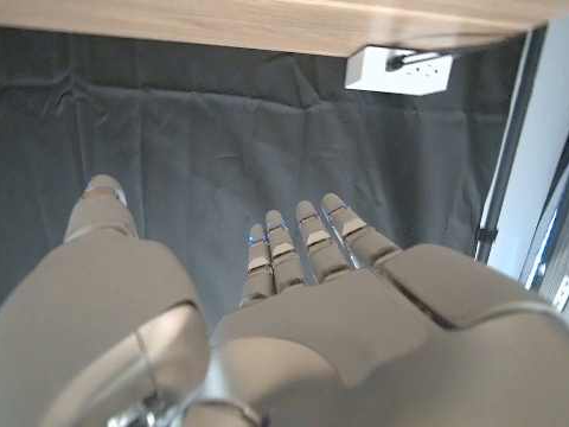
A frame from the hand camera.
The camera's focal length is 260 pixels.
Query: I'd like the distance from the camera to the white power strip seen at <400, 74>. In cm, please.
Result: 43.1 cm.
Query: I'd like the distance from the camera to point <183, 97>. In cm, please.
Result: 43.8 cm.
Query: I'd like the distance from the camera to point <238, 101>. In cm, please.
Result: 45.5 cm.
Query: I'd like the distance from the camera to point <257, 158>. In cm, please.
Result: 48.2 cm.
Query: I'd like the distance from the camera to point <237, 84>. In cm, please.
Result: 44.9 cm.
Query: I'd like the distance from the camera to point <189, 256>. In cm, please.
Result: 51.7 cm.
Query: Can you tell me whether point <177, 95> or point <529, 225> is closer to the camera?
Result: Point <177, 95>.
